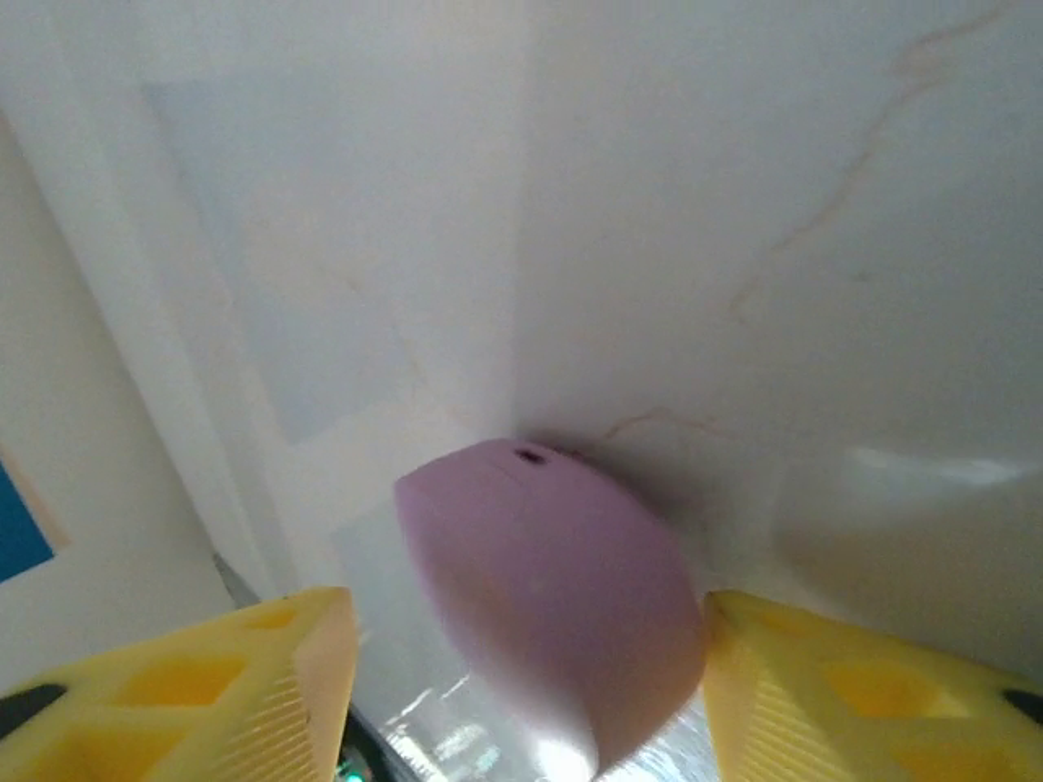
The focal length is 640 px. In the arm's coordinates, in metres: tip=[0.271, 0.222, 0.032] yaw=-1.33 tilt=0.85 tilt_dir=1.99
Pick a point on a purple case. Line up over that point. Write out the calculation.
Purple case: pixel (546, 603)
Going straight down, the gripper lands at: (527, 619)
Offset right in the picture ~ 0.010 m
Offset up in the picture ~ 0.018 m
Picture right, in the arm's axes = (cos(yaw), sin(yaw)) = (cos(-1.33), sin(-1.33)) = (0.238, -0.971)
Picture up, in the arm's axes = (-sin(yaw), cos(yaw)) = (0.971, 0.238)
Move = offset right * picture right + offset up * picture up = 0.010 * (0.238, -0.971) + 0.018 * (0.971, 0.238) = (0.020, -0.005) m
Target = tip + move = (0.271, 0.222) + (0.020, -0.005) = (0.291, 0.217) m
Distance to move = sqrt(0.020**2 + (-0.005)**2) = 0.021 m
Lined up to begin with (within 0.02 m)? 0.021 >= 0.02, so no
